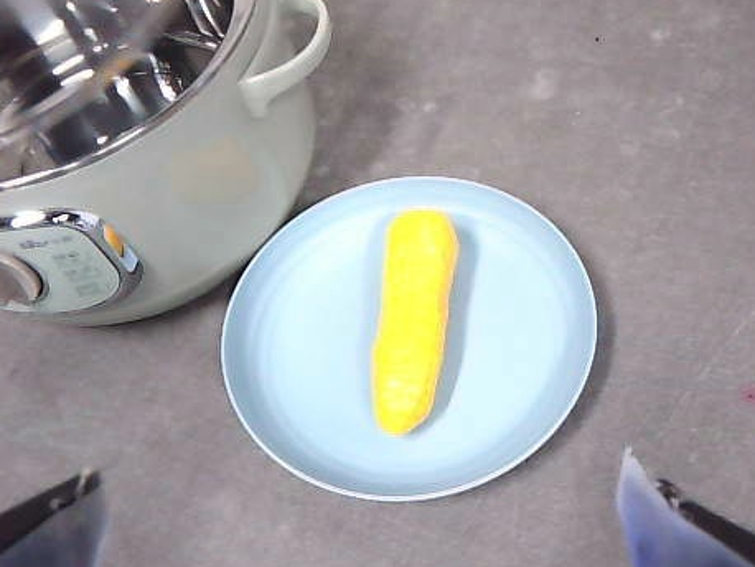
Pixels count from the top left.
If this photo were flipped top-to-bottom, on which side of centre would the round knob be: left or right? left
Suppose I rotate this shot 90° clockwise to make it portrait. Will the yellow corn sit lower or higher in the frame than the round knob? lower
